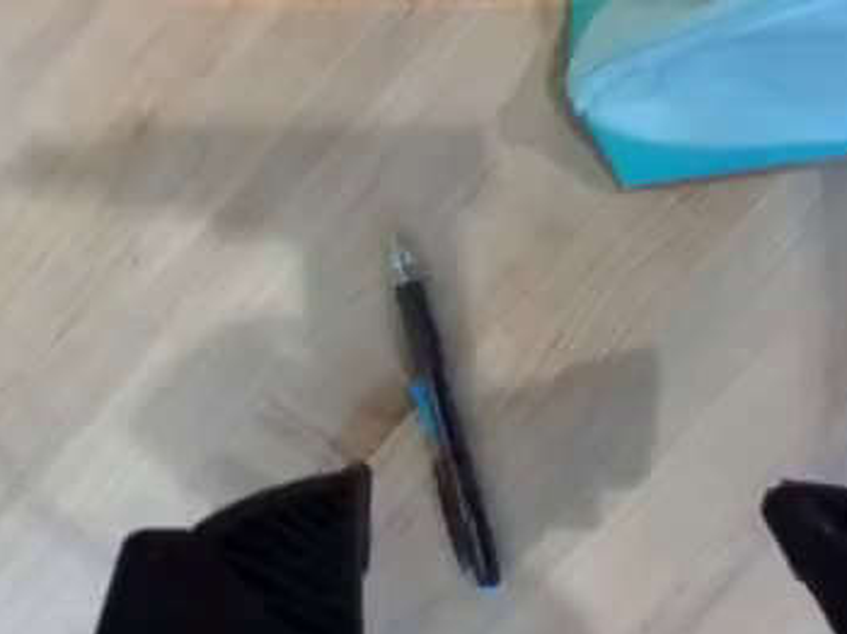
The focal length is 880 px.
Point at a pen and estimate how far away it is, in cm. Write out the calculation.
Pixel: (441, 436)
Opposite edges: (393, 246), (483, 587)
Apparent size = sqrt((483 - 393)^2 + (587 - 246)^2) = 353 px
Physical size ≈ 13.9 cm
Distance = focal length * physical size / apparent size = 880 * 13.9 / 353 = 34.7 cm
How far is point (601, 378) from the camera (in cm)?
35.5
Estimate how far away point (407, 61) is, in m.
0.328
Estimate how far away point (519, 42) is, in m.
0.332
